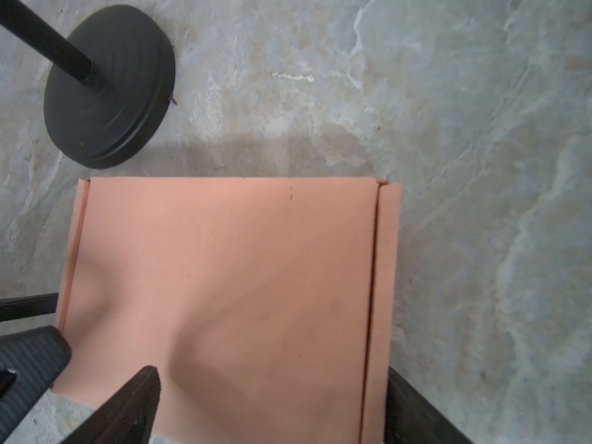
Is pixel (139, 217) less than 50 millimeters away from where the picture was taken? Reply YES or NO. NO.
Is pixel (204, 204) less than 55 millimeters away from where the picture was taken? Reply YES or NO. NO.
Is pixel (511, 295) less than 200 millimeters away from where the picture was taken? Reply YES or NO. YES.
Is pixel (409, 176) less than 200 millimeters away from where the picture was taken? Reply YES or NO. YES.
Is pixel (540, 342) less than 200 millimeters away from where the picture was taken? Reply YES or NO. YES.
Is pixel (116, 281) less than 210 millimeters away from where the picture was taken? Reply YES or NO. YES.
